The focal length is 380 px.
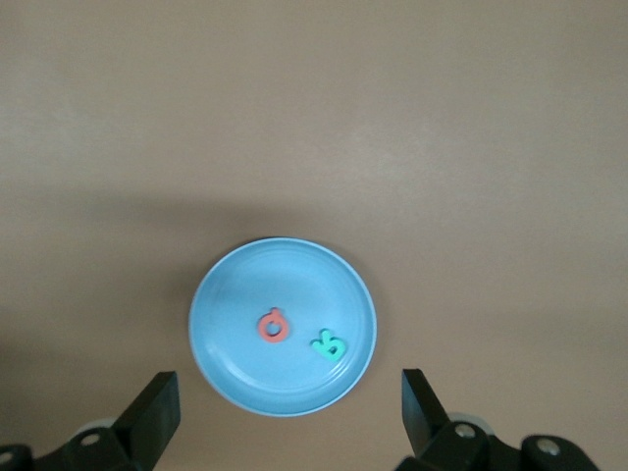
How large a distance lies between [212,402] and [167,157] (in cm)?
28.1

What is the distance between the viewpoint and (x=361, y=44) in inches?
15.32

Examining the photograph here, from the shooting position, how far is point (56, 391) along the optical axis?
1.416 ft

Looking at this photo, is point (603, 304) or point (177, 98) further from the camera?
point (603, 304)

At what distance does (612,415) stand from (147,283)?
55.9cm

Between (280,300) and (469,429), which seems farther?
(280,300)

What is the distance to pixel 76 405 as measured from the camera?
434 millimetres

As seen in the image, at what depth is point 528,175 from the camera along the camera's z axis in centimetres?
40.8

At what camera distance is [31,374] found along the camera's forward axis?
429mm

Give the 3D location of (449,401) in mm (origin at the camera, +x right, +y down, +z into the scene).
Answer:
(156, 192, 439)

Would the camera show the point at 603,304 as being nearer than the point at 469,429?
No

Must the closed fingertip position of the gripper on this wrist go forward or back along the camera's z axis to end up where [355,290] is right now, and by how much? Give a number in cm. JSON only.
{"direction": "forward", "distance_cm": 24.6}

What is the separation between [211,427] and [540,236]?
432 mm

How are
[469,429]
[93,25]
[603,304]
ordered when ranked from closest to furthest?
[469,429]
[93,25]
[603,304]

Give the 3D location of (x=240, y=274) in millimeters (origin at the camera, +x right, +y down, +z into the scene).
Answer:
(-81, 40, 408)

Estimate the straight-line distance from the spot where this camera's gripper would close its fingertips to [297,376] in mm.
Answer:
279

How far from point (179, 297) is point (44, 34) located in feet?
0.99

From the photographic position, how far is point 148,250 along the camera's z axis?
1.353 feet

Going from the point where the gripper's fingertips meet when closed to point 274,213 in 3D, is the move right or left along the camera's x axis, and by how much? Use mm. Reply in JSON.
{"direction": "left", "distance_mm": 34}

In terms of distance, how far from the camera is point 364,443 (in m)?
0.45

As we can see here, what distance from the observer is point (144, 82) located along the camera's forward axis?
0.39 meters

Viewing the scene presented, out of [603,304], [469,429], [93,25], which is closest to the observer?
[469,429]

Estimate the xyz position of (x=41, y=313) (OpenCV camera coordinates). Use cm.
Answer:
(-30.6, 8.5, 42.0)

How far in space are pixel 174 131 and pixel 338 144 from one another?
0.17 meters

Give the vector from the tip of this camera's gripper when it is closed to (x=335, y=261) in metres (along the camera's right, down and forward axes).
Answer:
(0.031, -0.034, 0.236)

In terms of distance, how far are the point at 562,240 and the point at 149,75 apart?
0.48 meters

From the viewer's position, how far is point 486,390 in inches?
17.24
